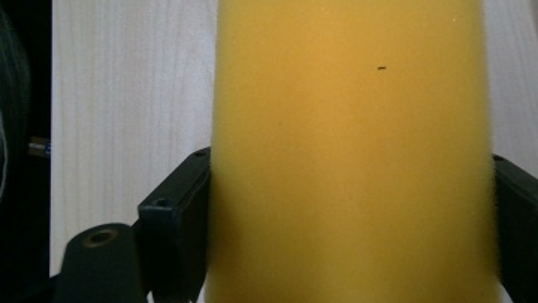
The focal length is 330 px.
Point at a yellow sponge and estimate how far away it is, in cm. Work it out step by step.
Pixel: (353, 229)
Opposite edges: (212, 145), (489, 145)
Apparent span = 489 − 212 = 277 px
Physical span ≈ 6.1 cm
Distance = focal length × physical span / apparent span = 330 × 6.1 / 277 = 7.3 cm
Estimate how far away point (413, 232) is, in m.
0.067
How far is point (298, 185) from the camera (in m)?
0.068
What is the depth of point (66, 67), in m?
0.150
